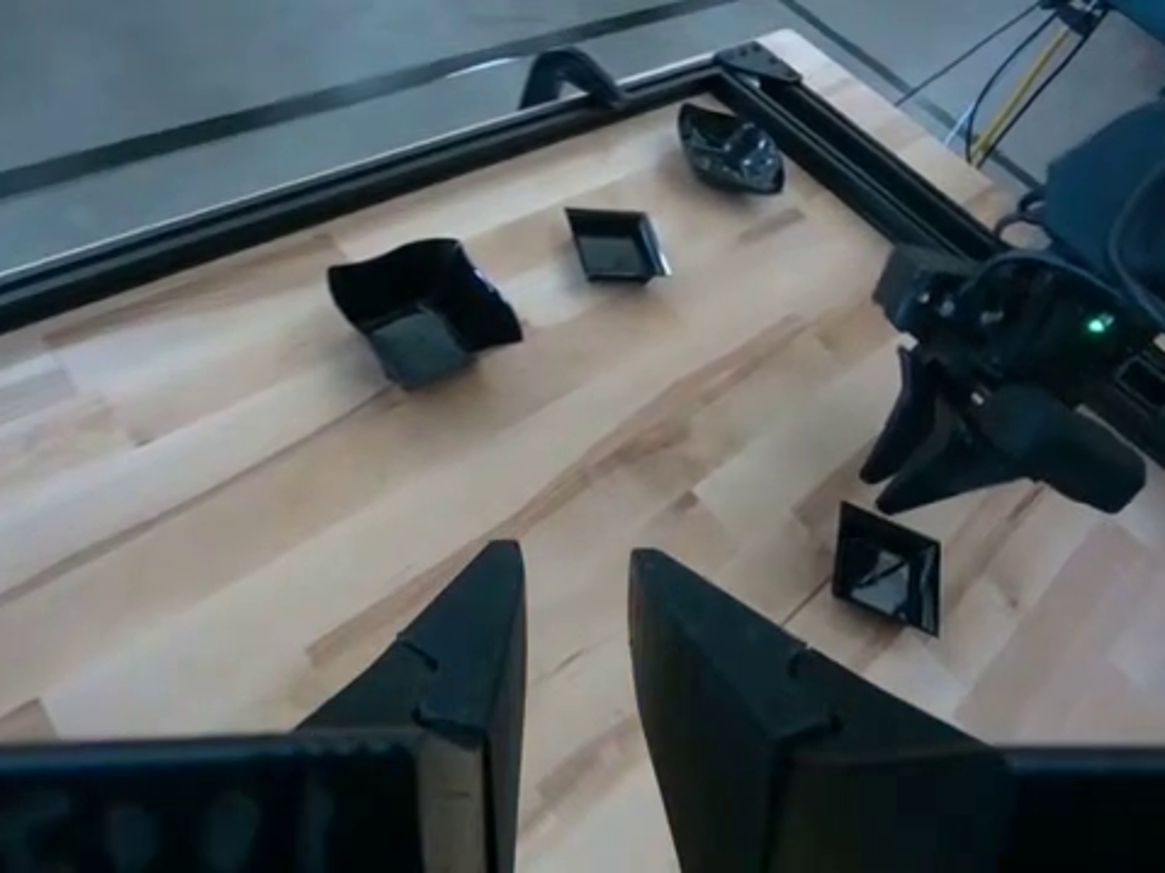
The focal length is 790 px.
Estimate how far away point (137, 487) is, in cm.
37.5
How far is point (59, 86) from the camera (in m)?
1.787
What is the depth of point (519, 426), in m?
0.445
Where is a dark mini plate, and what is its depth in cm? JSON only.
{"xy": [614, 232], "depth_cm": 54.3}
